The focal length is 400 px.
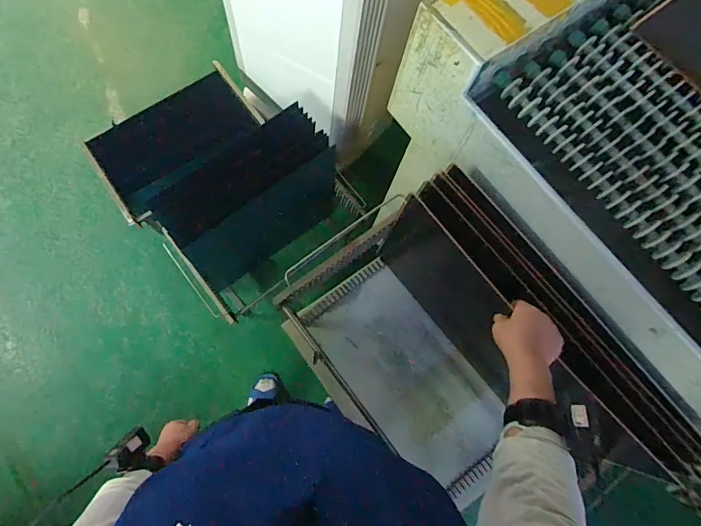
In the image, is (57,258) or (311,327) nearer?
(311,327)

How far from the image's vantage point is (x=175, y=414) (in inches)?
56.23

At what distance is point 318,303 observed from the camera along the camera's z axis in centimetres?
103.2

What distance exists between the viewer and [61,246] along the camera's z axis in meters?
1.526

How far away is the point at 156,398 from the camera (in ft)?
4.631

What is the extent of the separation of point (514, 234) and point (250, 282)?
1.087 meters

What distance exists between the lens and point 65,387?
1.377 metres

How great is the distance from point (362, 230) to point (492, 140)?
12.35 inches

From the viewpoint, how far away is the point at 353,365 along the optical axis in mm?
1033

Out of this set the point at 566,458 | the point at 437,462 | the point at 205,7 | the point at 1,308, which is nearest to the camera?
the point at 566,458

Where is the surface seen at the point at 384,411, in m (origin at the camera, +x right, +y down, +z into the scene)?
(0.081, 0.373, 1.022)

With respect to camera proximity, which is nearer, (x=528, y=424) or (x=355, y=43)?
(x=528, y=424)

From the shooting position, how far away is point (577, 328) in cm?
66.9

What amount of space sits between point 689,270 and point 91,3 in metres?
2.579

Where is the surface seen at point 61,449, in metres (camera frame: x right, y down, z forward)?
(-0.928, 0.598, 1.200)

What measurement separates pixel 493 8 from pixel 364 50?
0.522m

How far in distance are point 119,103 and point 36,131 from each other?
0.385m

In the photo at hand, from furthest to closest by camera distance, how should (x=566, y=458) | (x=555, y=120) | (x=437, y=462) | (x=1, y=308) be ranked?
1. (x=1, y=308)
2. (x=437, y=462)
3. (x=555, y=120)
4. (x=566, y=458)

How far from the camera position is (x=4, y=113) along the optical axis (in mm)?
1667

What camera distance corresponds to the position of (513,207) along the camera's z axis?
72.6cm

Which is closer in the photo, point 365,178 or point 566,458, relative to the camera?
point 566,458

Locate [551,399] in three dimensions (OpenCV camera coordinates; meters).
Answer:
(0.261, 0.180, 0.560)

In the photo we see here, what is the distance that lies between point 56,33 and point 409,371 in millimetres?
2248
